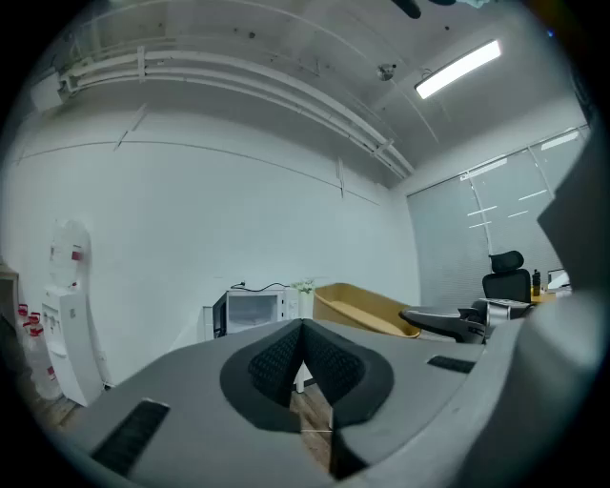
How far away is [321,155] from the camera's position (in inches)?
72.98

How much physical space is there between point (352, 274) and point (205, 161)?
1950 millimetres

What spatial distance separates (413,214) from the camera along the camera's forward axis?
7.383 ft

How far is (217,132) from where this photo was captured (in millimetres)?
1187

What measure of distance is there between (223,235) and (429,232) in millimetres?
2908

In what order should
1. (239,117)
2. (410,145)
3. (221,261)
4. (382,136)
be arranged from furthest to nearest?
(410,145) > (382,136) > (239,117) > (221,261)

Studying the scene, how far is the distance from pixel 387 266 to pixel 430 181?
5.757ft

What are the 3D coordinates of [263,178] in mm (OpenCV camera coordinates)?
(-423, -661, 1348)

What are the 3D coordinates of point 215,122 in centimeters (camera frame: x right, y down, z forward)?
(-102.2, -139.1, 118.8)

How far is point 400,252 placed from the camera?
7.679ft

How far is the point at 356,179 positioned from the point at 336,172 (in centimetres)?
42.6

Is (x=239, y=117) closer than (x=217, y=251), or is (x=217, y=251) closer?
(x=217, y=251)

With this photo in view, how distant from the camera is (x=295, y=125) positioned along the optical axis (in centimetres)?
176.9

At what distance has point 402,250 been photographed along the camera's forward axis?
7.691 ft

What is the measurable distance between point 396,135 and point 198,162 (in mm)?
3412

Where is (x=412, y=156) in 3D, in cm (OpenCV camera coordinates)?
(214.2, -175.8, 223.5)

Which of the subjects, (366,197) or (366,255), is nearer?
(366,255)

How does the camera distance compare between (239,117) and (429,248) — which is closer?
(239,117)

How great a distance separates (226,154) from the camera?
1.200 meters

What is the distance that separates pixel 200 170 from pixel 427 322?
1630 millimetres

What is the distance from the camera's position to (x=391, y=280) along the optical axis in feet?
6.582

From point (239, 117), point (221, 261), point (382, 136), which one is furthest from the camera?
point (382, 136)

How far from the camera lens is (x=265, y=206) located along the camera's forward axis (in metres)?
1.298
